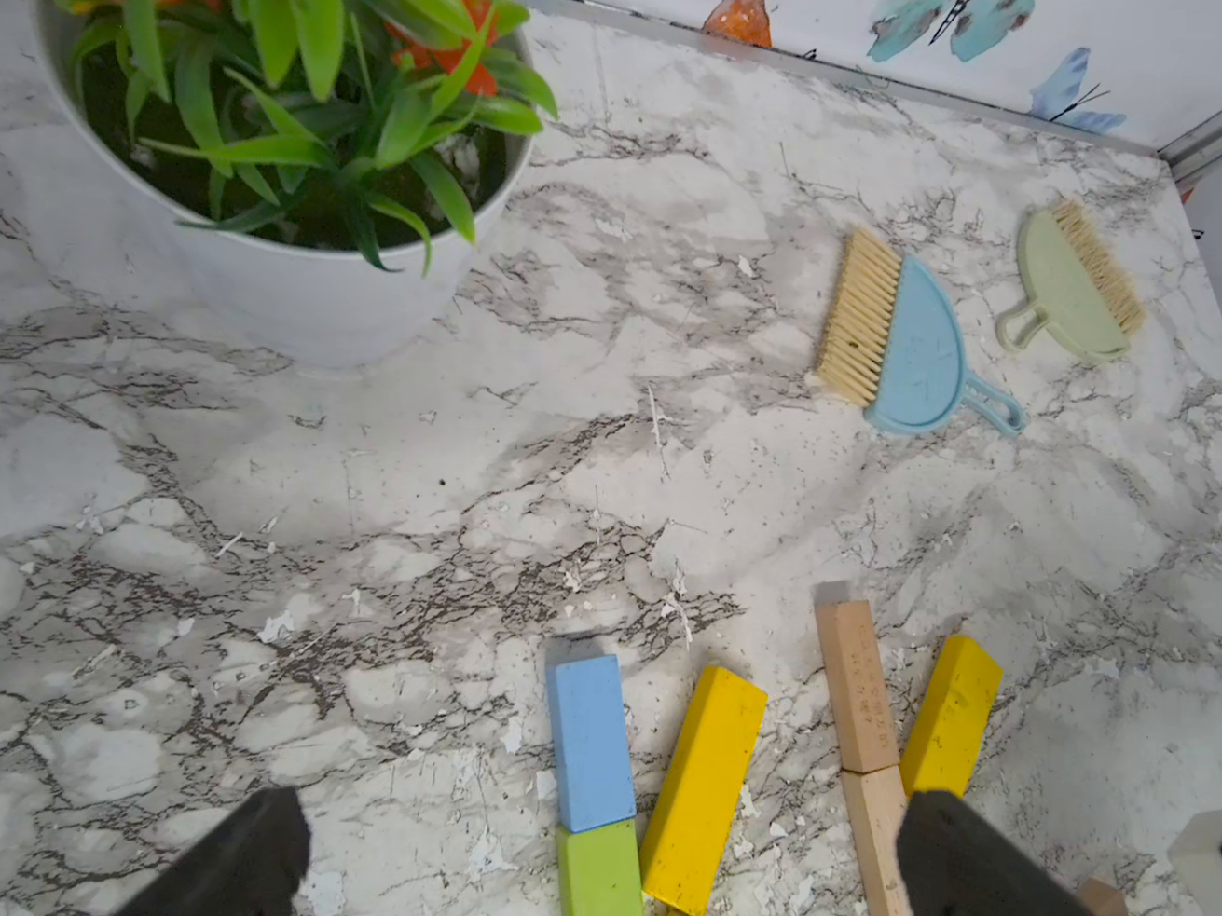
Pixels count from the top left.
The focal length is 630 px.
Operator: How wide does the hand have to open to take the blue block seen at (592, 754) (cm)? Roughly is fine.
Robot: Probably around 3 centimeters.
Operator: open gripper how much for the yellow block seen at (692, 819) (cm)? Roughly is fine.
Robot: Looks like 3 centimeters.
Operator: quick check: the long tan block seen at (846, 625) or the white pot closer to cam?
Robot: The white pot, it seems.
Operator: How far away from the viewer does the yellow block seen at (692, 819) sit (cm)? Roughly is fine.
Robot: I'd estimate 26 centimeters.
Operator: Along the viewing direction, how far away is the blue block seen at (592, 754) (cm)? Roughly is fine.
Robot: The camera is 26 centimeters from the blue block seen at (592, 754).
